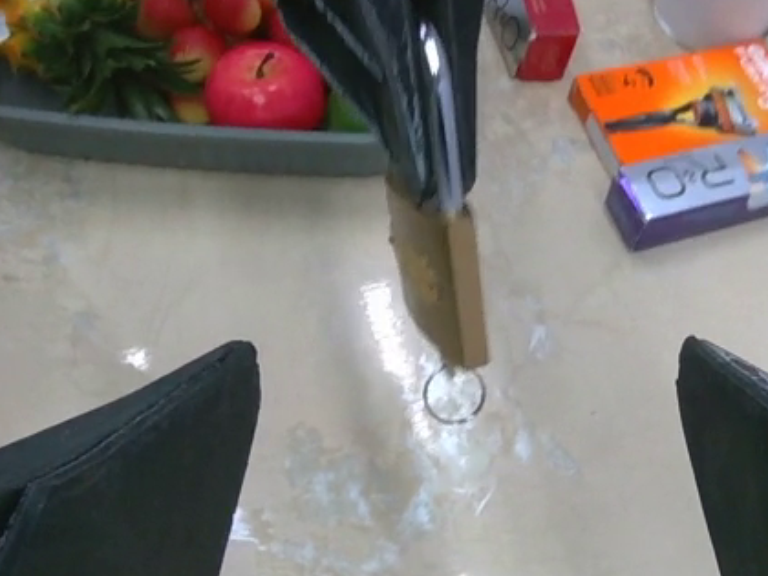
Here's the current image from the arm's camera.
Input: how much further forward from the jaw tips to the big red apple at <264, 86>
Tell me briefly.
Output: 305 mm ahead.
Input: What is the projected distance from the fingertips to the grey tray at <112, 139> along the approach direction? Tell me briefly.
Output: About 276 mm along the axis.
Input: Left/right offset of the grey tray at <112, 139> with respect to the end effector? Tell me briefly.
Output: It comes to 232 mm left.
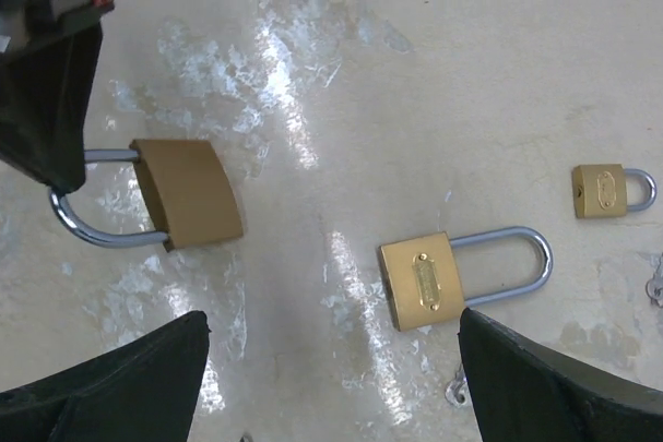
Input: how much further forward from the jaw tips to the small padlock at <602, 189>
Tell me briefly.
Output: 146 mm ahead.
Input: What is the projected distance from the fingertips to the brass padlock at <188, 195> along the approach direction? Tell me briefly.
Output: About 109 mm along the axis.
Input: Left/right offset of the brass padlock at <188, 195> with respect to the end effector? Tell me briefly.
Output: It comes to 85 mm left.
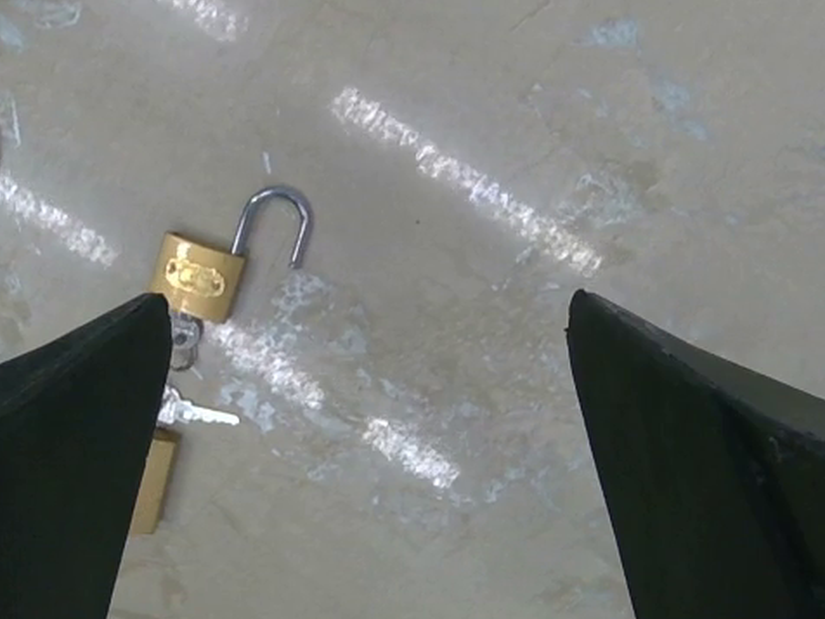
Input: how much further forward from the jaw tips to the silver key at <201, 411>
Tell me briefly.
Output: 52 mm ahead.
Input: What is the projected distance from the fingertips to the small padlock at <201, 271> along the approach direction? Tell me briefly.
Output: About 91 mm along the axis.
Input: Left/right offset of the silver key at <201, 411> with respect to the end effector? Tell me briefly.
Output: It comes to 78 mm left.
